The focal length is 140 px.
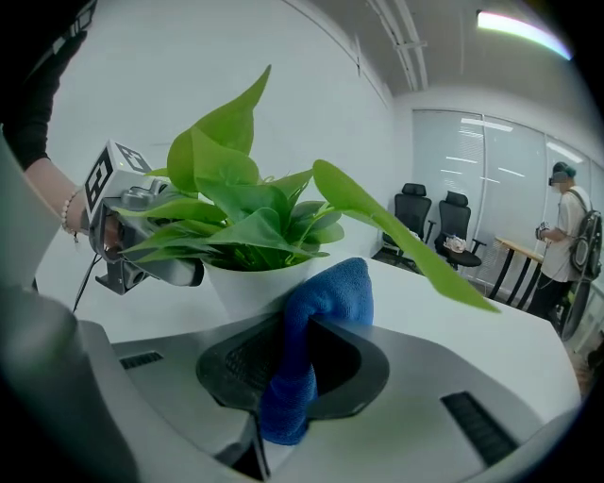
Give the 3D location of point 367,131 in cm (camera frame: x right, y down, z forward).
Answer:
(60.6, -99.4, 103.3)

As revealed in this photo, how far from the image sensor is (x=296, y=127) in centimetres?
56.2

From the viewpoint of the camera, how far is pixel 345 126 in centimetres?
80.8

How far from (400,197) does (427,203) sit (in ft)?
1.29

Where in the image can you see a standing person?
(564, 236)

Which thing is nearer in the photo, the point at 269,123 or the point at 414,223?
the point at 269,123

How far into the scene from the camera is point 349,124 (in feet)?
2.72

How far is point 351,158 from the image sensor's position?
94.0 centimetres

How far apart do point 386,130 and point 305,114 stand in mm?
1532

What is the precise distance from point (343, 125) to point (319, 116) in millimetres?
253

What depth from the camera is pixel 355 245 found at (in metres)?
1.36

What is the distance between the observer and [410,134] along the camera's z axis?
4.961ft

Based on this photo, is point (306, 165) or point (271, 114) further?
point (306, 165)

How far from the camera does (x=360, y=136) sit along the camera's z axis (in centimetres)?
96.8

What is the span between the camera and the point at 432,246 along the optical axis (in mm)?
1604

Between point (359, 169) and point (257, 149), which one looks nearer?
point (257, 149)

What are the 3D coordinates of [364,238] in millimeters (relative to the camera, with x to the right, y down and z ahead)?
(720, -41, 1520)

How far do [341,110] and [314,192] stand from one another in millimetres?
633

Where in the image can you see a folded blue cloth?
(296, 354)
